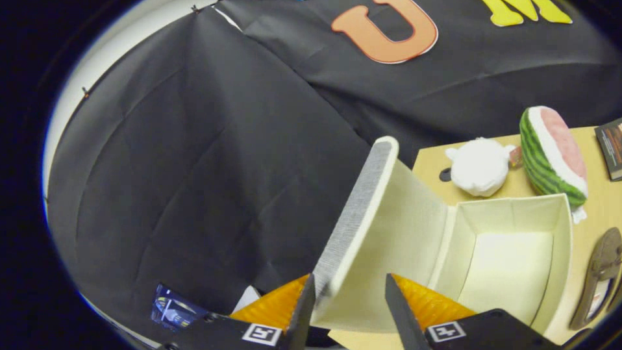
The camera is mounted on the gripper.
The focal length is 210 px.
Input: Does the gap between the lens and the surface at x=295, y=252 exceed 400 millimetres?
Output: Yes
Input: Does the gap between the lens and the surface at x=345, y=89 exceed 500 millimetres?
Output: Yes
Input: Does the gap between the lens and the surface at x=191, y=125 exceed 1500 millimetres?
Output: No
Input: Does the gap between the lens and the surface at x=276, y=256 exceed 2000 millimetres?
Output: No
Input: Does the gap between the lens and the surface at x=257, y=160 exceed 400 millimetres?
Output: Yes
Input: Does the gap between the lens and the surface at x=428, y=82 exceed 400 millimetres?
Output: Yes
